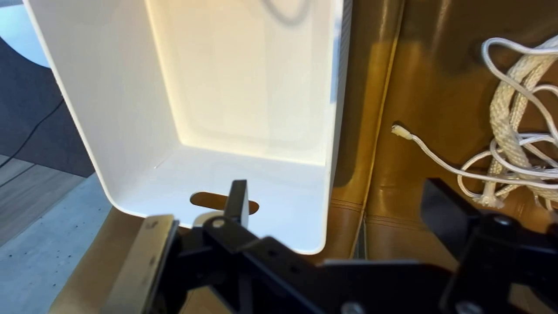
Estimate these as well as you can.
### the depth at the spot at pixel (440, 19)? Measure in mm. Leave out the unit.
348

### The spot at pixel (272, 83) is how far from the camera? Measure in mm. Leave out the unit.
427

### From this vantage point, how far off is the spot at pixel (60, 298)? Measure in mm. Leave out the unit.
423

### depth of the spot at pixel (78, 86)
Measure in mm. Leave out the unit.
353

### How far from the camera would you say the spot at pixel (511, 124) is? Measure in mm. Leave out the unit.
386

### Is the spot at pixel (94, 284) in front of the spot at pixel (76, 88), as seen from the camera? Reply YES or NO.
NO

